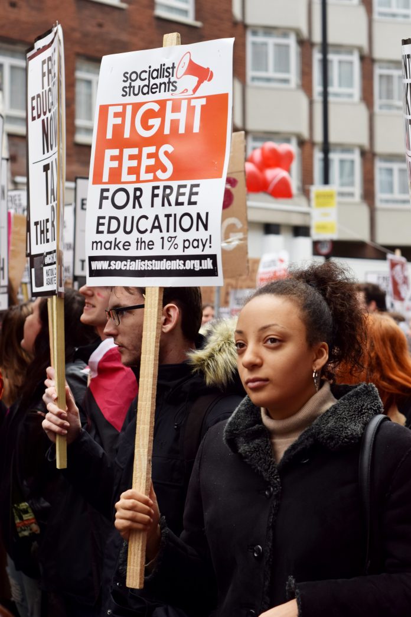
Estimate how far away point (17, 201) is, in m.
7.89
